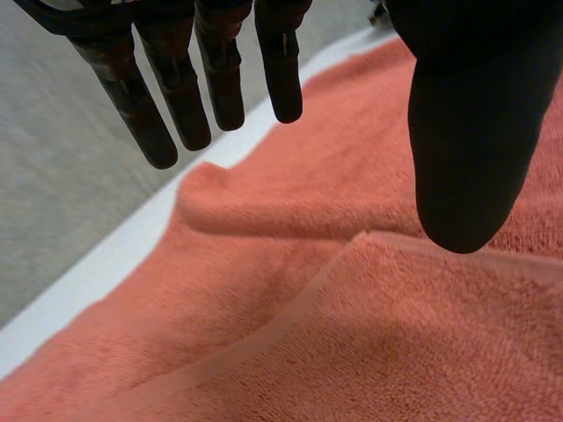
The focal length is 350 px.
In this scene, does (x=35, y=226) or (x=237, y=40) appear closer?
(x=35, y=226)

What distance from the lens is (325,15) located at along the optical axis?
94.7 cm

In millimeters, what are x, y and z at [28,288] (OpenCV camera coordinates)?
(-344, 102, 464)

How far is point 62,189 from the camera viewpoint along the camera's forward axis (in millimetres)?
495

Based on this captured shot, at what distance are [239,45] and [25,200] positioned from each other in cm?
50.4

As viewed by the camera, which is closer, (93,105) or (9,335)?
(9,335)

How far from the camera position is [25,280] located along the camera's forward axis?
46.2cm

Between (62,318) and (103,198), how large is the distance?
214mm

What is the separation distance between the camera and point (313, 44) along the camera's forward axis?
909 mm

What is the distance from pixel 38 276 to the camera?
0.472 metres

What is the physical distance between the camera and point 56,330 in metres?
0.362

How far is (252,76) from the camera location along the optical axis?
2.481 ft

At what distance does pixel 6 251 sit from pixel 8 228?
0.102 feet

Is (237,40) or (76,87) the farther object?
(237,40)

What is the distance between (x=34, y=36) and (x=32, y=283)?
1.119 feet

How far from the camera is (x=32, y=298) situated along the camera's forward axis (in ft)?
1.532

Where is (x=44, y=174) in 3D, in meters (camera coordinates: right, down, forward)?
(-0.333, -0.055, 0.479)

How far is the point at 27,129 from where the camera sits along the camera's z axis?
1.531ft

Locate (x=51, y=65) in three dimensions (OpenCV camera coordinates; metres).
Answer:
(-0.328, -0.212, 0.487)

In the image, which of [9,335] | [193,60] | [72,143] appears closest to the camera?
[9,335]

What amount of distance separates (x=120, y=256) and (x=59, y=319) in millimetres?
96

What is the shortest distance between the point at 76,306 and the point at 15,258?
149mm

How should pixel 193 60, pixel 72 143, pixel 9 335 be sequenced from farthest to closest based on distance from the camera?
pixel 193 60
pixel 72 143
pixel 9 335
